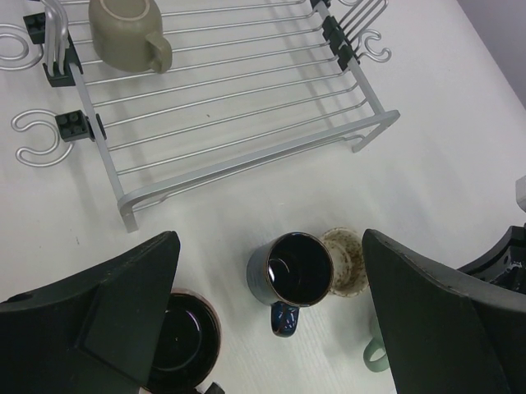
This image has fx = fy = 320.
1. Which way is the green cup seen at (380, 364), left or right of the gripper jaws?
right
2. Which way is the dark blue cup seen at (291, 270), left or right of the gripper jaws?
right
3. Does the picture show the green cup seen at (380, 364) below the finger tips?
yes
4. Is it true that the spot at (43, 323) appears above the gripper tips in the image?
no
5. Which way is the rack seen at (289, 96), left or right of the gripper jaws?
right
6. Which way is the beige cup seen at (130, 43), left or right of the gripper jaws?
left
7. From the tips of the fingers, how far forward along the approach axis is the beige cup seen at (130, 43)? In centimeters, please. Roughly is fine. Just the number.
20
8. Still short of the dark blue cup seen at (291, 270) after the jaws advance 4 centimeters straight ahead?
yes
